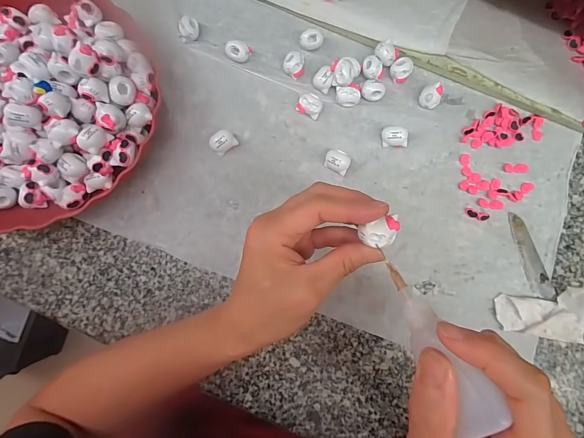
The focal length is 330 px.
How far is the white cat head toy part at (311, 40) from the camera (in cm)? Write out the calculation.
Edges: (298, 39), (324, 39)
Real span ≈ 2.8 cm
Span in the image = 324 - 298 = 26 px
Distance = focal length × real span / span in the image = 330 × 2.8 / 26 = 35.5 cm
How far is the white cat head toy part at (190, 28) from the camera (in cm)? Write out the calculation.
Edges: (188, 15), (188, 42)
Real span ≈ 2.9 cm
Span in the image = 42 - 15 = 27 px
Distance = focal length × real span / span in the image = 330 × 2.9 / 27 = 35.4 cm
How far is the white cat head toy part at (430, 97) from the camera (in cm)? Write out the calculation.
Edges: (430, 85), (430, 109)
Real span ≈ 2.6 cm
Span in the image = 109 - 85 = 24 px
Distance = focal length × real span / span in the image = 330 × 2.6 / 24 = 35.8 cm
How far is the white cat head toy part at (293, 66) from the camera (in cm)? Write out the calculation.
Edges: (294, 50), (294, 79)
Real span ≈ 3.1 cm
Span in the image = 79 - 50 = 29 px
Distance = focal length × real span / span in the image = 330 × 3.1 / 29 = 35.3 cm
